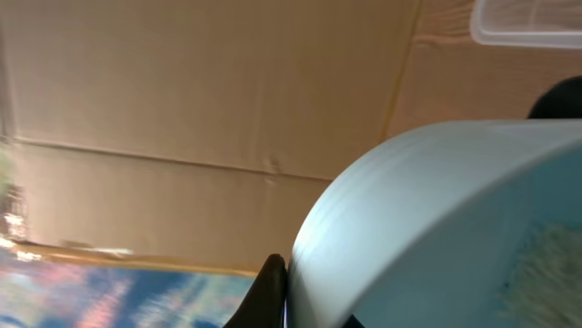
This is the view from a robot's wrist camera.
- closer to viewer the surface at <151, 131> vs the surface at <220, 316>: The surface at <151, 131>.
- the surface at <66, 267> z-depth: 0.543 m.
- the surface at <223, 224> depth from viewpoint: 0.535 m.
